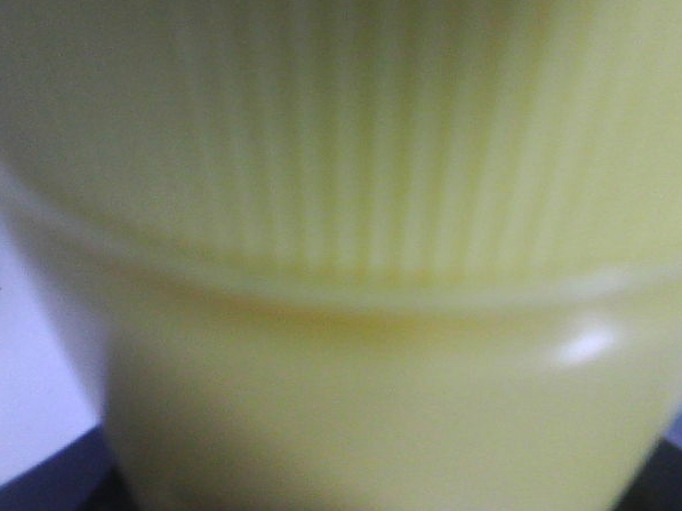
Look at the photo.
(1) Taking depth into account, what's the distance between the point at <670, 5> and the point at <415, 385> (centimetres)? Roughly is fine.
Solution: Close to 17 cm.
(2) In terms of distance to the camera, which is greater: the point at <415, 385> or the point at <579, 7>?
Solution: That's the point at <579, 7>.
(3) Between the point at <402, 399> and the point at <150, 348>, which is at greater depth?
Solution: The point at <150, 348> is the more distant one.
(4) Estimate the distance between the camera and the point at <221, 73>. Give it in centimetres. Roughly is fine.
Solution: Maybe 19 cm.
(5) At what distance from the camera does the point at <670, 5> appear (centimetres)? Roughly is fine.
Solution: Looks like 19 cm.
